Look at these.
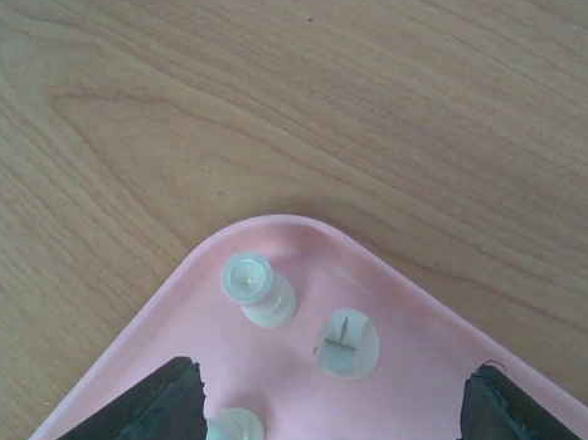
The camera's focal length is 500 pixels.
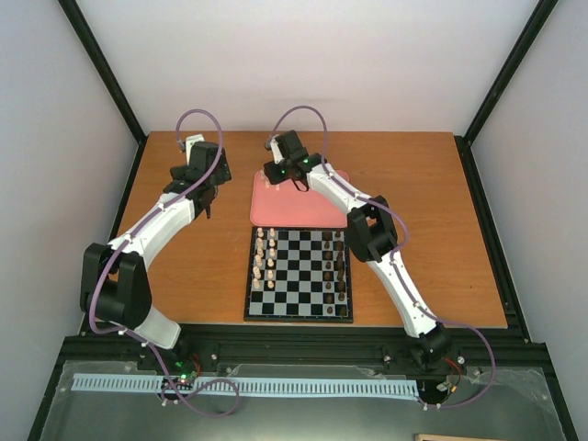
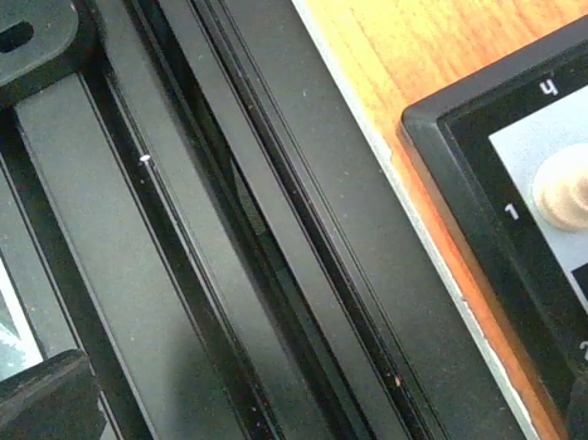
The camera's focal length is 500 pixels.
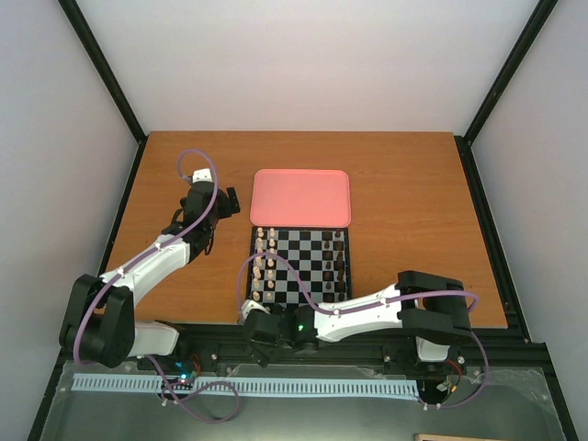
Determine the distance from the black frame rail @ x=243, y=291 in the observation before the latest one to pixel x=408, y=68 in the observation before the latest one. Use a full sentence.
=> The segment joining the black frame rail @ x=243, y=291 in the observation before the latest one and pixel x=408, y=68 in the observation before the latest one has a length of 70 millimetres.
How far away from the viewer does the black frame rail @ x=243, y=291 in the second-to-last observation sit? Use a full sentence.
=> From the lens, the black frame rail @ x=243, y=291 in the second-to-last observation is about 126 millimetres away.
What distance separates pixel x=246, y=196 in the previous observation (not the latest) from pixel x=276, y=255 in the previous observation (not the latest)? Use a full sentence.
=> Pixel x=276, y=255 in the previous observation (not the latest) lies at a distance from pixel x=246, y=196 in the previous observation (not the latest) of about 20 millimetres.
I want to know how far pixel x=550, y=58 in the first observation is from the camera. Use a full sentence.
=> The picture puts pixel x=550, y=58 in the first observation at a depth of 167 millimetres.
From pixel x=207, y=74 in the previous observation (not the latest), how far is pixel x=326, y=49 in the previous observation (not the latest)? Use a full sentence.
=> The actual distance between pixel x=207, y=74 in the previous observation (not the latest) and pixel x=326, y=49 in the previous observation (not the latest) is close to 43 millimetres.
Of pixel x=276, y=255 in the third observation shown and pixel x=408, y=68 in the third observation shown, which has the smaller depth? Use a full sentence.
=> Depth-wise, of pixel x=276, y=255 in the third observation shown and pixel x=408, y=68 in the third observation shown, the nearer is pixel x=408, y=68 in the third observation shown.
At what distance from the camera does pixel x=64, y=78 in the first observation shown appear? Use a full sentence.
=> The distance between the lens and pixel x=64, y=78 in the first observation shown is 200 millimetres.
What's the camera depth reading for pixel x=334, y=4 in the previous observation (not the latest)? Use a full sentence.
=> Pixel x=334, y=4 in the previous observation (not the latest) sits 126 millimetres from the camera.
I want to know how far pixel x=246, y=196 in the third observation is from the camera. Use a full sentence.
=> The picture puts pixel x=246, y=196 in the third observation at a depth of 149 millimetres.
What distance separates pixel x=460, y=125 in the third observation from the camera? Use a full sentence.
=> The scene depth at pixel x=460, y=125 in the third observation is 103 millimetres.
